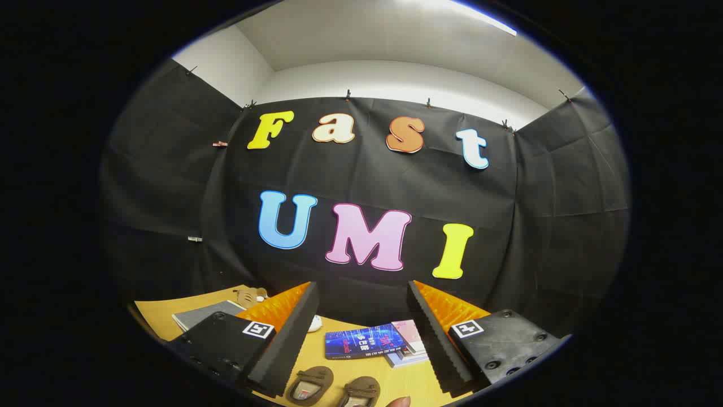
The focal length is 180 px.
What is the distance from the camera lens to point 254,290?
728mm

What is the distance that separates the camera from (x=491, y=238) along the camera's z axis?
80.0 cm

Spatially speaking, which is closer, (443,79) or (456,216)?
(456,216)

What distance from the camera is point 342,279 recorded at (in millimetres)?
819

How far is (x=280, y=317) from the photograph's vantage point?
0.081m

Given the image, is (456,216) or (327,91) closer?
(456,216)

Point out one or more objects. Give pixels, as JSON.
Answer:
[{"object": "wooden table", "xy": [155, 316]}, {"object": "grey notebook", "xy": [200, 314]}]

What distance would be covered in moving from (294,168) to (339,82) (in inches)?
33.60

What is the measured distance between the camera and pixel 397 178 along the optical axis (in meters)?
0.853

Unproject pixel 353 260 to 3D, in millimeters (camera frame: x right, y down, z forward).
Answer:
(-57, 265, 826)

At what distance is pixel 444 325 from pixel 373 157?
0.876 metres

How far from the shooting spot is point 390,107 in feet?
2.981

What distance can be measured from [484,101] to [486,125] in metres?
0.364

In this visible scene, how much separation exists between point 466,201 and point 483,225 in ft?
0.562

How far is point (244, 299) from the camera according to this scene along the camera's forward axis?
2.030ft

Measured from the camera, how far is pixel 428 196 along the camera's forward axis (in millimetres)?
837

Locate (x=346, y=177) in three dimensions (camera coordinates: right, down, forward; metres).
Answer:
(-0.091, -0.180, 0.867)
